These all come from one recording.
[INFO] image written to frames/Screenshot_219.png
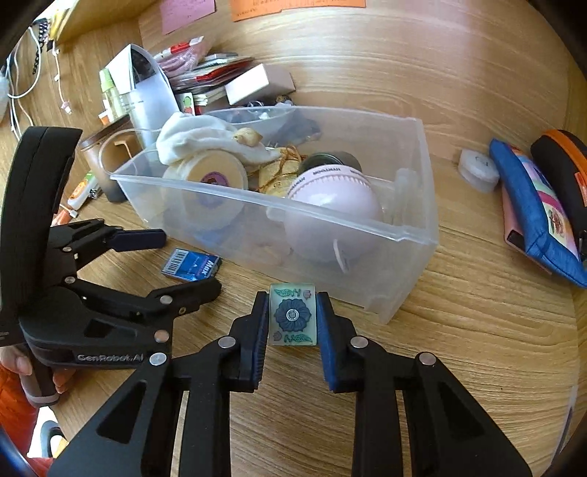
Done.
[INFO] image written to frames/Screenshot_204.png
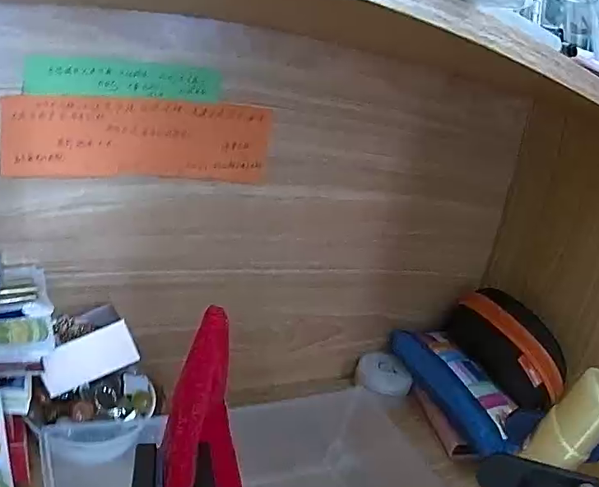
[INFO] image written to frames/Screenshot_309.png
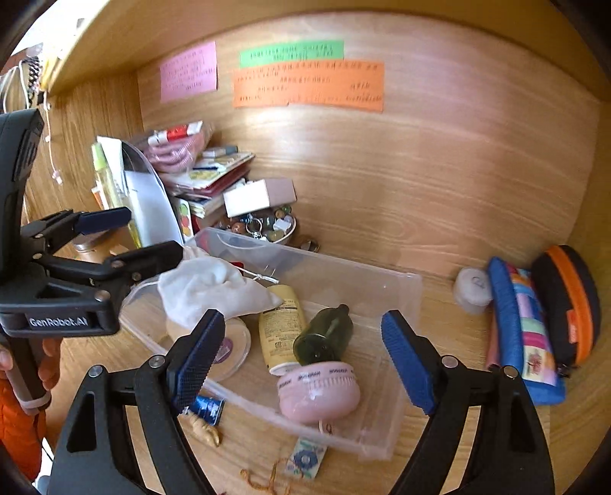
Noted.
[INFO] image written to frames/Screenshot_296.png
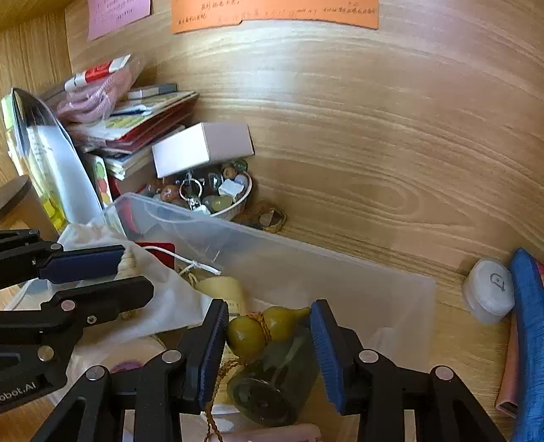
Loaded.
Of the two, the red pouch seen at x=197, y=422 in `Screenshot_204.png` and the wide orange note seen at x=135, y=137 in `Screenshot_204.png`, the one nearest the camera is the red pouch.
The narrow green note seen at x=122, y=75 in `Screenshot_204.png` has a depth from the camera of 334 millimeters.
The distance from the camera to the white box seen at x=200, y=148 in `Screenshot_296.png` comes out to 202 millimeters.
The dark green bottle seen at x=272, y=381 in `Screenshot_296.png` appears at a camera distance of 105 millimeters.
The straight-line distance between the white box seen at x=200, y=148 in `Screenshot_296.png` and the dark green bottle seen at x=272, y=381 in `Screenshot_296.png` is 177 millimeters.
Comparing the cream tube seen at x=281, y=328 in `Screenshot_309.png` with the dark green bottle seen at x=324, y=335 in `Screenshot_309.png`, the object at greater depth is the cream tube.
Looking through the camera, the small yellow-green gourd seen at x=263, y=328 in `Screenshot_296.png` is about 106 millimeters away.
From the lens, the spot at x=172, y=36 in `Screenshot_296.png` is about 219 millimeters away.
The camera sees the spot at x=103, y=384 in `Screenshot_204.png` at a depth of 347 millimeters.
